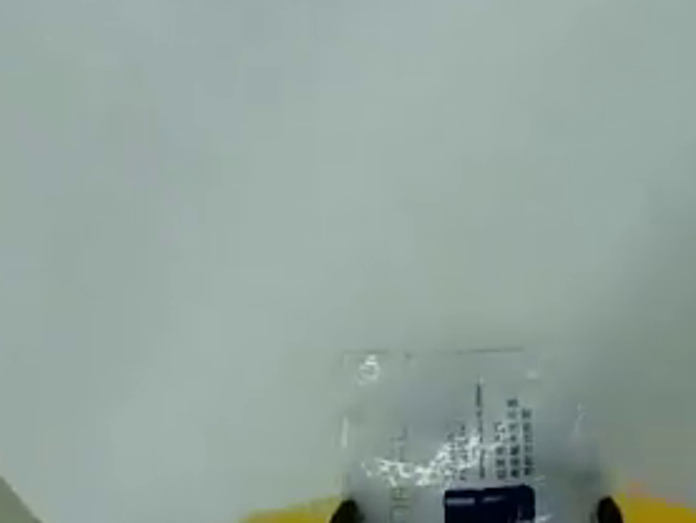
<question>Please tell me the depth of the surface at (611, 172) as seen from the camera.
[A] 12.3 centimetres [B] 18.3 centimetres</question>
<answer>A</answer>
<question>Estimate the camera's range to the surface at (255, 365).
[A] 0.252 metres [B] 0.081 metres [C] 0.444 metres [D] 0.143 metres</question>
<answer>D</answer>
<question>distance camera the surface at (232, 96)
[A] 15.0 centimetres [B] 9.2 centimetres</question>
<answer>A</answer>
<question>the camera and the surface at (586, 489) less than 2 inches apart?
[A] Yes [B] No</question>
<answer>B</answer>
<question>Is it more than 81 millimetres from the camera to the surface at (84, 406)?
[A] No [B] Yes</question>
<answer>B</answer>
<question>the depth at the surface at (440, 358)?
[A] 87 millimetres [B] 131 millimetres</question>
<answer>B</answer>
